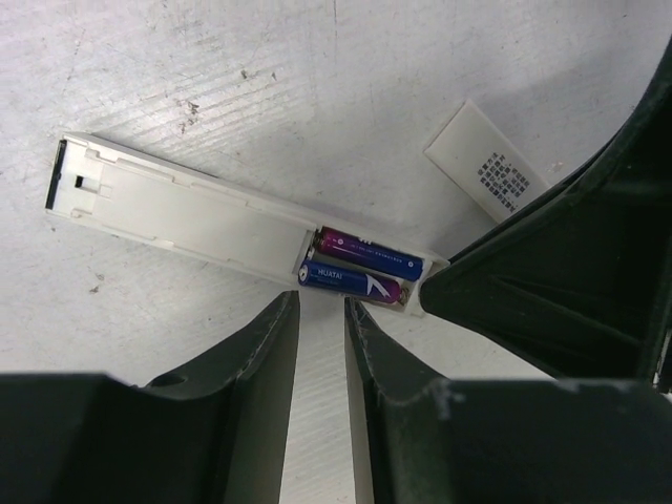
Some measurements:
Q: In the actual world, pixel column 375, row 148 is how far from pixel column 431, row 97?
A: Approximately 3.2 centimeters.
Q: Let me know the depth of pixel column 375, row 148.
A: 17.4 centimeters or so.
Q: camera to pixel column 36, row 106 distance pls
A: Roughly 14.9 centimeters from the viewpoint.
Q: Estimate the distance from the camera to pixel column 636, row 257.
A: 10.6 centimeters from the camera.
Q: How far is pixel column 431, row 97 from where the picture was taken?
A: Somewhere near 17.2 centimeters.
